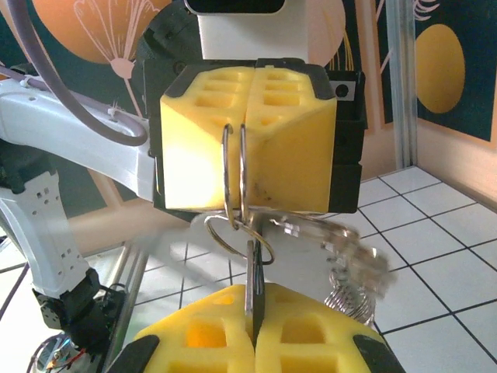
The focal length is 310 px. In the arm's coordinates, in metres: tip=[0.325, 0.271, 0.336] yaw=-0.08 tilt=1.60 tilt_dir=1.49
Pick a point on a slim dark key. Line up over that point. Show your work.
Slim dark key: at (256, 284)
Spot straight below the gripper: (255, 303)
Error right in the image ≈ 0.004 m
Error up in the image ≈ -0.011 m (as if seen from straight overhead; perspective puts the point's pixel above the landing spot)
Image right, in the arm's axes = (cos(yaw), sin(yaw)) = (cos(-0.08), sin(-0.08)) = (0.997, -0.080)
Image up, in the arm's axes = (-sin(yaw), cos(yaw)) = (0.080, 0.997)
Move = error right * image right + error up * image up = 0.004 * (0.997, -0.080) + (-0.011) * (0.080, 0.997) = (0.003, -0.011) m
Target = tip + move = (0.325, 0.271) + (0.003, -0.011) = (0.328, 0.260) m
Distance to move = sqrt(0.003^2 + (-0.011)^2) = 0.011 m
Lined up to begin with (within 0.02 m)? 0.011 < 0.02, so yes
